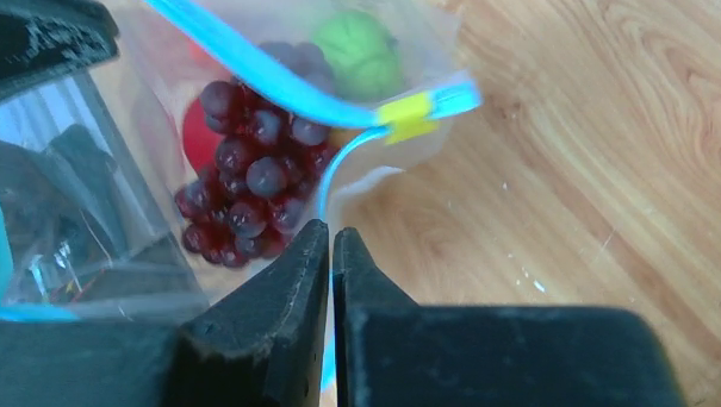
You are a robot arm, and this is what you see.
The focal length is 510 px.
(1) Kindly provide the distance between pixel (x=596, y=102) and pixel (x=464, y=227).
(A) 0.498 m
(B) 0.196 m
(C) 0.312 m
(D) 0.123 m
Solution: D
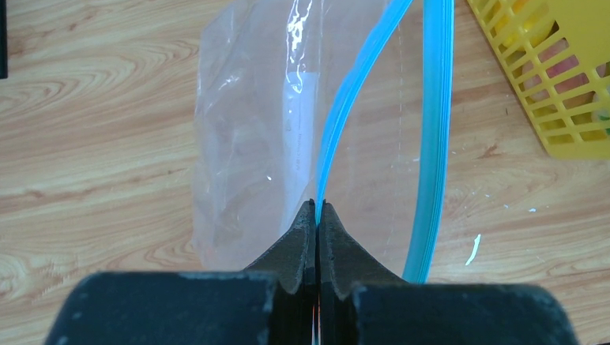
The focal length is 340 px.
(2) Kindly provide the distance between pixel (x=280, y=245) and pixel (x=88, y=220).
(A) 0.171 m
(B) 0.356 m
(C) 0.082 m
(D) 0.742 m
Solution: B
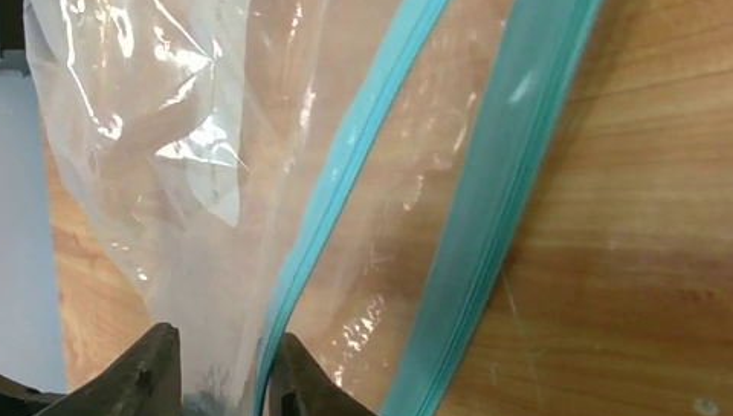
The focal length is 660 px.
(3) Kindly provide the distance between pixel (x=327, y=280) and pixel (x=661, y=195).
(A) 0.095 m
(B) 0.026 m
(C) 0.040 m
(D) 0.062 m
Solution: A
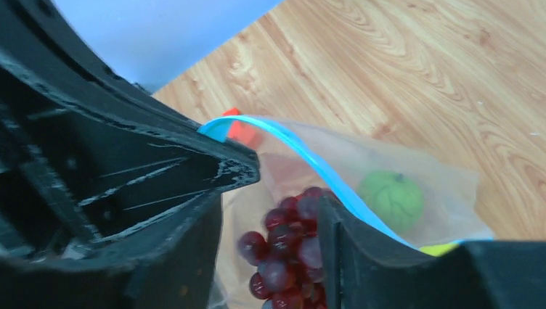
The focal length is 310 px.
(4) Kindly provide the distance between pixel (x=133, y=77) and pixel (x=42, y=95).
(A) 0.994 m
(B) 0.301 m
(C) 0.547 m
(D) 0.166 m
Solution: C
